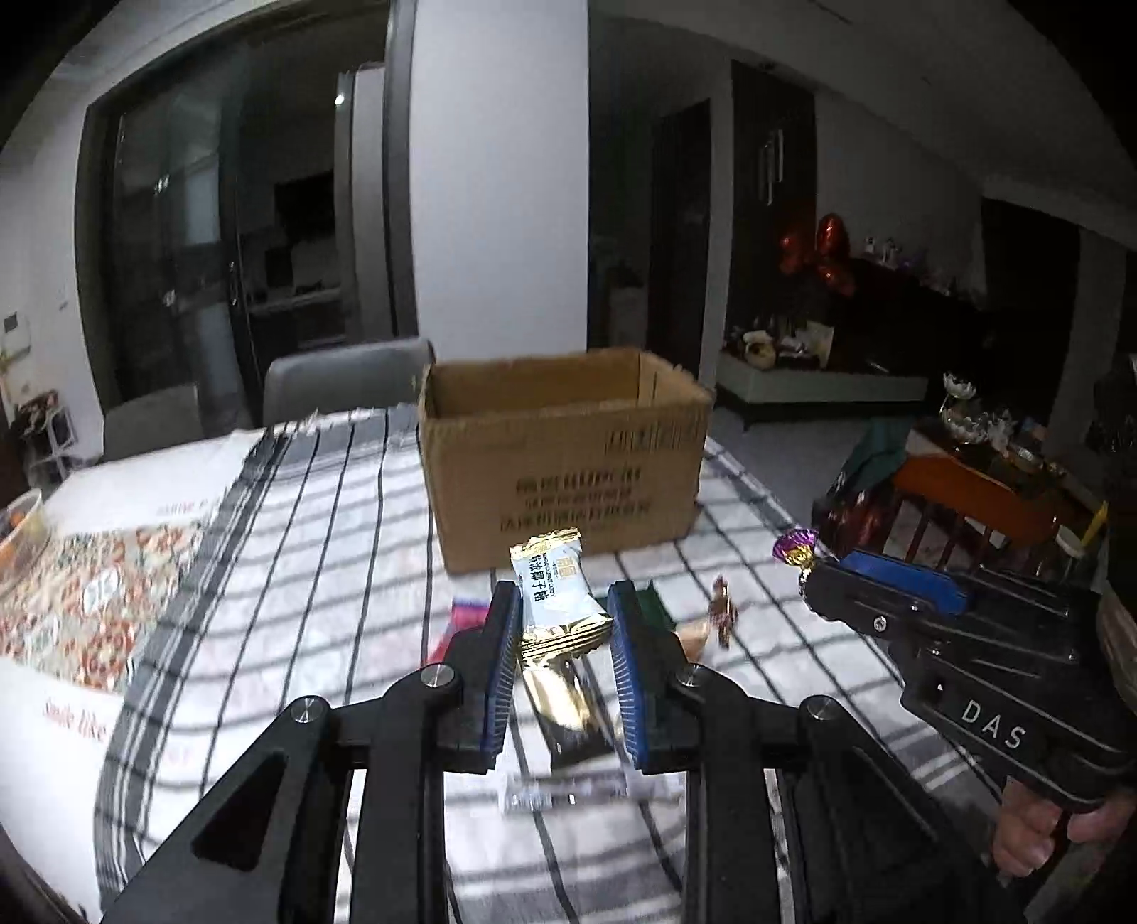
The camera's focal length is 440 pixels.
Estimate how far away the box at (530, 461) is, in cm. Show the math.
True size: about 22.7 cm
Endpoints: (424, 471), (703, 446)
Size in pixels = sqrt((703 - 424)^2 + (471 - 446)^2) = 280 px
Distance = focal length * true size / size in pixels = 440 * 22.7 / 280 = 35.7 cm
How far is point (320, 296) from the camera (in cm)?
272.1
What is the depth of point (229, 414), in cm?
140.2
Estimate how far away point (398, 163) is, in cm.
104.8
